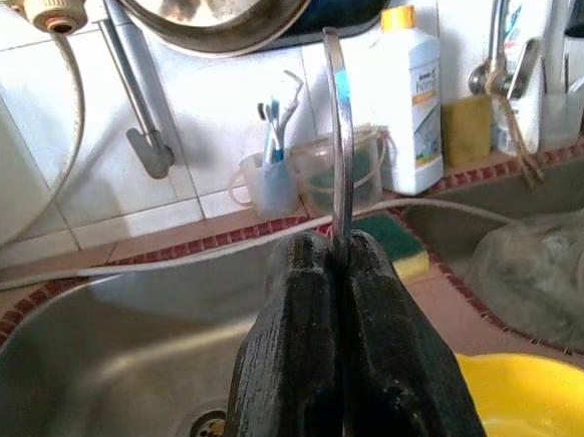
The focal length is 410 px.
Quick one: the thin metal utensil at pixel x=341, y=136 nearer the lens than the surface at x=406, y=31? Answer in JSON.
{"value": true}
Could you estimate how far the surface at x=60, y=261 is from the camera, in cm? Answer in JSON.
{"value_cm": 56.3}
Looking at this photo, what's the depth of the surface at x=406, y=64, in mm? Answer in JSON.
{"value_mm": 460}
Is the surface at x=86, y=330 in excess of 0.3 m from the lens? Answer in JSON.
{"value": true}
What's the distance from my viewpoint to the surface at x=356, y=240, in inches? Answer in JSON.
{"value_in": 3.6}
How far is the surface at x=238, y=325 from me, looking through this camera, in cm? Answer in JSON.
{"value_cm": 56.9}
